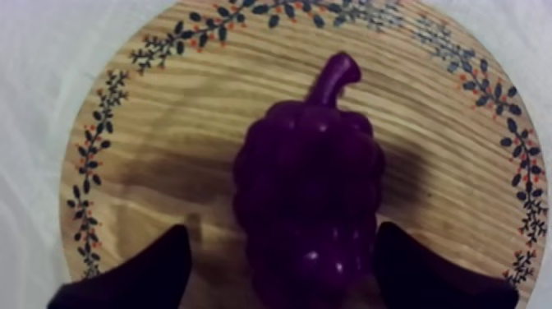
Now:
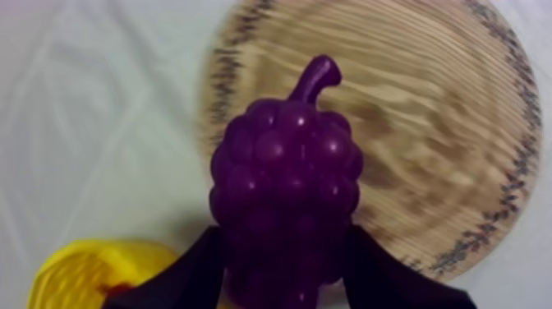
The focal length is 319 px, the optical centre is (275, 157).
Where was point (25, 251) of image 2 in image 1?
out of view
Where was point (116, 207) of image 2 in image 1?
out of view
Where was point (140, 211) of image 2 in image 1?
out of view
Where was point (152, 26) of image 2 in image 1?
[19, 159]
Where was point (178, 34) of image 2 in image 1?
[45, 171]
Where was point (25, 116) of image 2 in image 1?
out of view
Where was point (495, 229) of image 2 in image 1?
out of view
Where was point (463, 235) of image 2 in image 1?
out of view
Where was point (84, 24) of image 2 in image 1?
out of view
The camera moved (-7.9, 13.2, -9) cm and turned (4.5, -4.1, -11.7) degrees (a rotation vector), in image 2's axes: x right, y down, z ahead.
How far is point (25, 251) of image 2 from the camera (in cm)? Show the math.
Match in image 1: out of view, so can't triangulate
Depth by eye ≈ 37.9 cm
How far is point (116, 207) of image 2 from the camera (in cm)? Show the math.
Match in image 1: out of view, so can't triangulate
Depth by eye ≈ 33.9 cm
